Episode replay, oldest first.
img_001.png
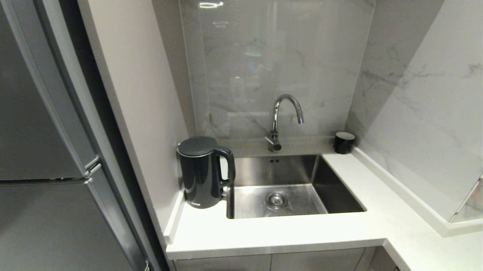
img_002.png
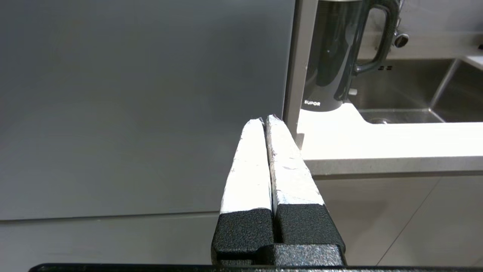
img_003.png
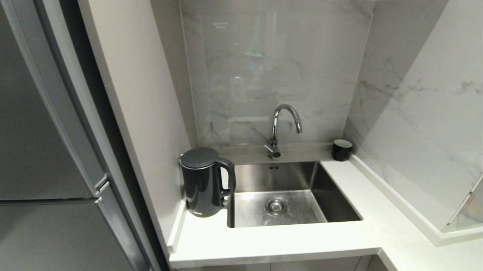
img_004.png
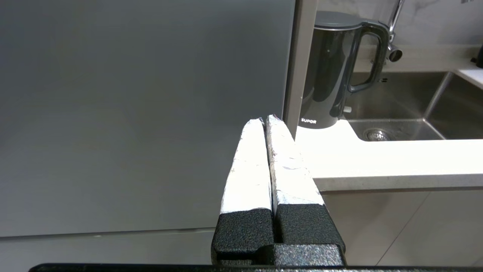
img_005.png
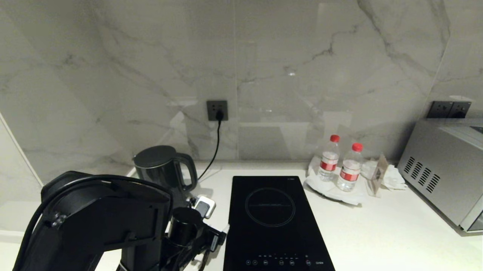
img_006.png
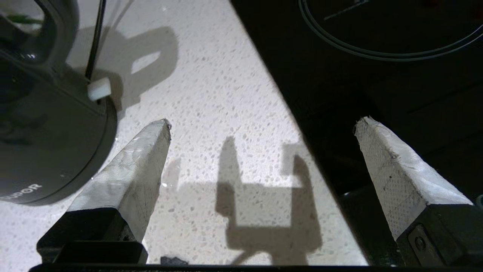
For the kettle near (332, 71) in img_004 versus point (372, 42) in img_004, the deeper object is point (372, 42) in img_004.
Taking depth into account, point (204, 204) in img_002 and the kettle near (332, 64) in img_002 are 340 millimetres apart.
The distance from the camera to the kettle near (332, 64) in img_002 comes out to 458 millimetres.
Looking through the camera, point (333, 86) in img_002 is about 488 millimetres away.
